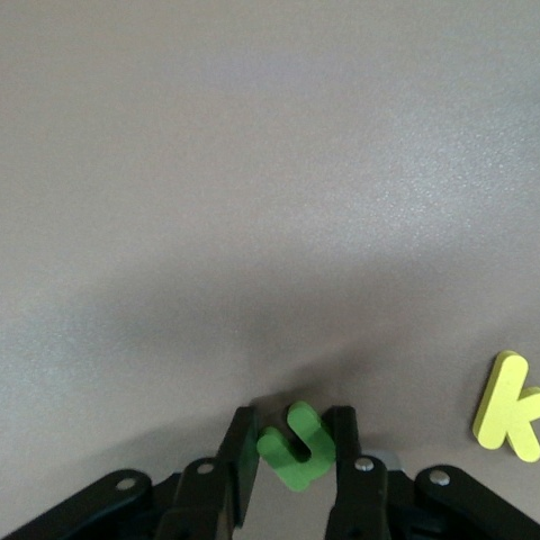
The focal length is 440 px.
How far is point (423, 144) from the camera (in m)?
0.152
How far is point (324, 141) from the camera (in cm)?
15.4
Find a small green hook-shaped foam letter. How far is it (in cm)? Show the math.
Location: (295, 471)
Opposite edges: (273, 469), (324, 425)
Size in the image = √((324 - 273)² + (469 - 425)²) = 67 px
Real size ≈ 2.4 cm
Depth = focal length × real size / size in the image = 440 × 2.4 / 67 = 15.8 cm
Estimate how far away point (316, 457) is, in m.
0.150
